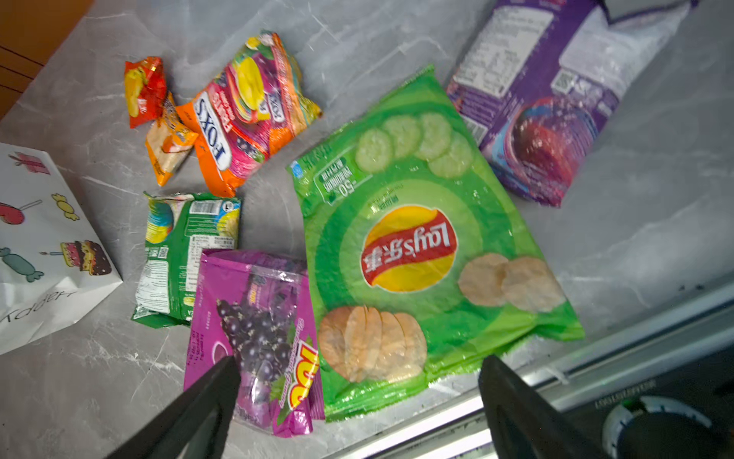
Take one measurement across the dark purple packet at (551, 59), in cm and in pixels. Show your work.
Real span ≈ 11.2 cm
Endpoints: (490, 18), (618, 105)
Apparent span = √((618 - 490)² + (105 - 18)²) = 155 px
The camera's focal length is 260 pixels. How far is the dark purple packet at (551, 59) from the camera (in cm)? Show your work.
Distance = focal length × real span / apparent span = 260 × 11.2 / 155 = 18.8 cm
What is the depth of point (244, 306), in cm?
22.6
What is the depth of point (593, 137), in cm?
18.8
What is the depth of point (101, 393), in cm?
36.8
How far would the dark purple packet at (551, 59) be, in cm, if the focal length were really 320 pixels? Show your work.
Distance = focal length × real span / apparent span = 320 × 11.2 / 155 = 23.1 cm
